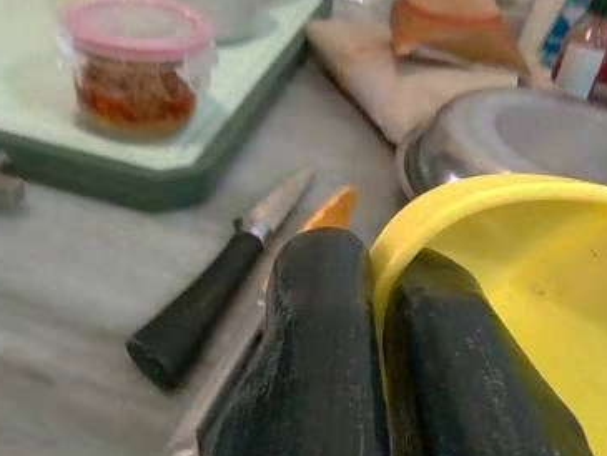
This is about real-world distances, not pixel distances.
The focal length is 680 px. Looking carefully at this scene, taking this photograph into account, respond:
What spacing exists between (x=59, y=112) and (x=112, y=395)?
7.27 inches

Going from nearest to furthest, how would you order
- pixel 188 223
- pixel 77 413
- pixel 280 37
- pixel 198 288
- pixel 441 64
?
pixel 77 413
pixel 198 288
pixel 188 223
pixel 441 64
pixel 280 37

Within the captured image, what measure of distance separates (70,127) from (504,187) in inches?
12.29

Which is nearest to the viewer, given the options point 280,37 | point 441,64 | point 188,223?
point 188,223

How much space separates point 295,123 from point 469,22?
133 mm

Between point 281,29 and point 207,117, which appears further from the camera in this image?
point 281,29

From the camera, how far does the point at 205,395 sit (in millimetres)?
239

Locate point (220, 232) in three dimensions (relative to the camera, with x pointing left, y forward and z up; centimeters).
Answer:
(4.1, 33.8, -0.2)

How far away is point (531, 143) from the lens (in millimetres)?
345

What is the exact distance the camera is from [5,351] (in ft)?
0.854

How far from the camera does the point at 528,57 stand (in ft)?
1.771

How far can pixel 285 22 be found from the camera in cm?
53.4

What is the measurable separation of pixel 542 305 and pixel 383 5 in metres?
0.546

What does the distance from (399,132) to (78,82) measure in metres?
0.182

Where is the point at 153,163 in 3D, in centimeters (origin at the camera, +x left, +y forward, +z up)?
(7.6, 34.3, 3.3)

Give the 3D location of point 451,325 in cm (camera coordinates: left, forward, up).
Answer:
(-1.5, 7.0, -1.0)

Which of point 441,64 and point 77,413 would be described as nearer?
point 77,413

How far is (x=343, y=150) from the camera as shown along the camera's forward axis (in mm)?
422

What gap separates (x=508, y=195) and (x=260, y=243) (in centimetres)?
23.2

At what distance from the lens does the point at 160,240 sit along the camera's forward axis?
32.6 cm

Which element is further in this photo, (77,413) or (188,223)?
(188,223)

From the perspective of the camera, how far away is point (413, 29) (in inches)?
16.97

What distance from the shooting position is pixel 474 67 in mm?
436
